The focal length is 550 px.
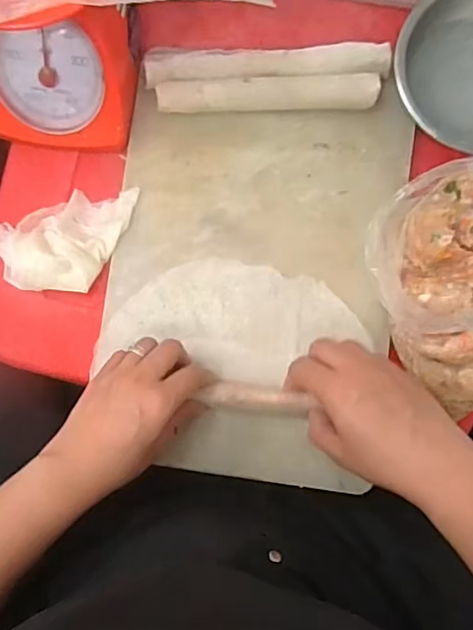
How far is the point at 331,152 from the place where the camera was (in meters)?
0.544

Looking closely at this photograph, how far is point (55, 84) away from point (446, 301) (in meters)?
0.382

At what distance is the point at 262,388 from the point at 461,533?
0.593ft

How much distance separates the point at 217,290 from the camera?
51.3 centimetres

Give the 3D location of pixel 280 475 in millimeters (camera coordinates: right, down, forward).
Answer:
(38, 146, 490)

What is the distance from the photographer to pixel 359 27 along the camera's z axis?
580mm

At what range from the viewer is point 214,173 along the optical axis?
536mm

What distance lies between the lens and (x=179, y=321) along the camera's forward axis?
503mm

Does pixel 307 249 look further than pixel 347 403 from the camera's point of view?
Yes

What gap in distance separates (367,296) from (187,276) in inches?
6.41

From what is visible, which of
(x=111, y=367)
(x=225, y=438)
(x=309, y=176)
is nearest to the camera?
(x=111, y=367)

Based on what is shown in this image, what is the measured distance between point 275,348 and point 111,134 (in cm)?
25.0

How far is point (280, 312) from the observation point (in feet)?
1.681

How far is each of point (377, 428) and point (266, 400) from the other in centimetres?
10.3

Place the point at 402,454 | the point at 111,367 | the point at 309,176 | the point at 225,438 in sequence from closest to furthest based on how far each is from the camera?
the point at 402,454
the point at 111,367
the point at 225,438
the point at 309,176

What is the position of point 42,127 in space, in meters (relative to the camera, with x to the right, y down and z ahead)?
(-0.190, -0.179, 0.528)

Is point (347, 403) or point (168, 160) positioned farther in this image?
point (168, 160)

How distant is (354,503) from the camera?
49.7 centimetres

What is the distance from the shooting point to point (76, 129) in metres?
0.521

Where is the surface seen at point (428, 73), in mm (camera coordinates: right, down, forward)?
(166, -211, 542)

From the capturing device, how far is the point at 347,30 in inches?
22.82

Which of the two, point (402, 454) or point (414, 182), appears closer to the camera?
point (402, 454)

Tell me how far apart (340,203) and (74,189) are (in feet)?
0.824
